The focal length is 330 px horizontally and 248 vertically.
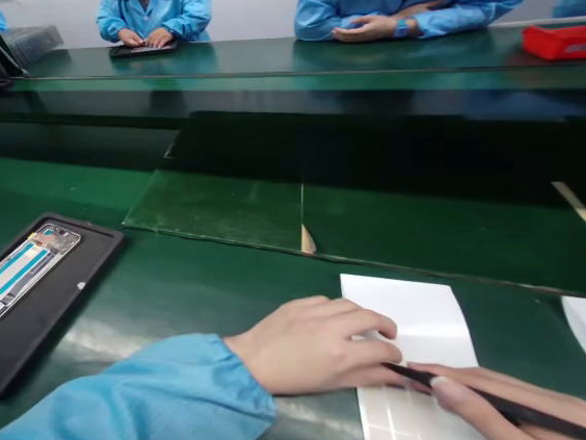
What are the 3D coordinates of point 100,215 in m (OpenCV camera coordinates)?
(-0.283, 0.002, 0.457)

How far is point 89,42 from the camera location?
45.37 inches

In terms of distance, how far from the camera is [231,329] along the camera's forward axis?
0.40 meters

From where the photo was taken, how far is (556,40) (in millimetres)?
872

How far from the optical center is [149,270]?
0.42 metres

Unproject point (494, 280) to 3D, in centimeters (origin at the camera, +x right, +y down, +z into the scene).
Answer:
(19.0, 7.1, 47.6)

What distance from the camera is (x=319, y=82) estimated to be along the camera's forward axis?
1182mm

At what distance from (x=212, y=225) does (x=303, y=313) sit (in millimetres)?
182

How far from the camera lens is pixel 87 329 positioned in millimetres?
372

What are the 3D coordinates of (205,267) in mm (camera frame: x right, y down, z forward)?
(-108, 81, 434)

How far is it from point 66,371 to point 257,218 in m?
0.32

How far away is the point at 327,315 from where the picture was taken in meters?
0.35

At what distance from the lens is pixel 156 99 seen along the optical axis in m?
1.32

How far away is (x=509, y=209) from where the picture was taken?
1.829 ft
